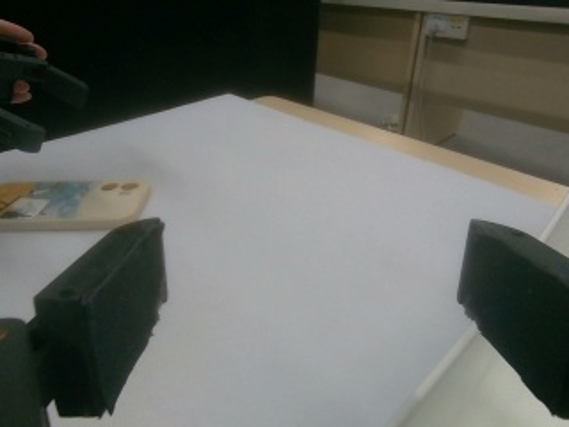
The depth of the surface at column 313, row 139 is 529 mm.
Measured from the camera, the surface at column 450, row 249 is 331 mm away.
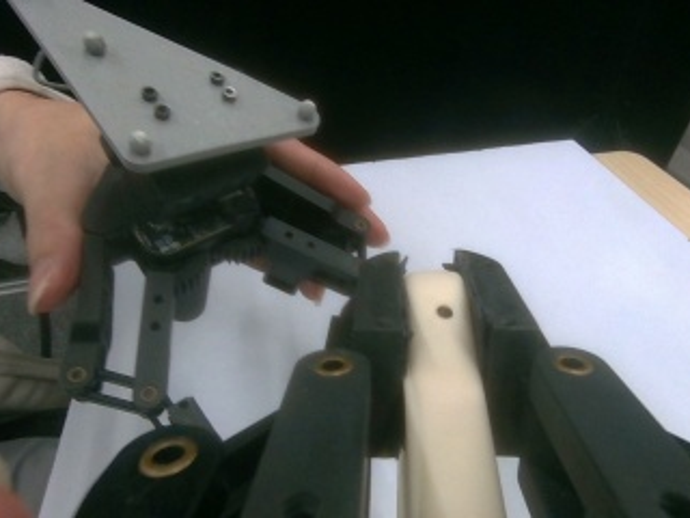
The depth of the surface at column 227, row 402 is 292 mm.
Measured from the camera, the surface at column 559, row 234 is 407 mm away.
